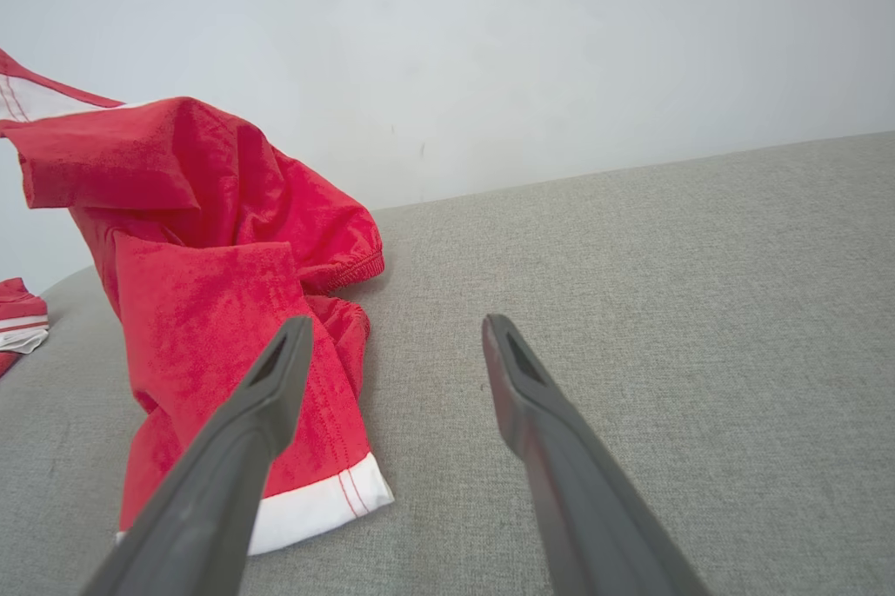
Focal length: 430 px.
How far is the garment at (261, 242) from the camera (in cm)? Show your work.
Real size ~ 16.1 cm
Endpoints: (107, 294), (363, 209)
Size in pixels = sqrt((363 - 107)**2 + (294 - 209)**2) = 270 px
Distance from the camera = focal length * real size / size in pixels = 430 * 16.1 / 270 = 25.6 cm
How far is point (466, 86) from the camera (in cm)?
51.7
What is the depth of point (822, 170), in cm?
31.2
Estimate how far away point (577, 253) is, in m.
0.288
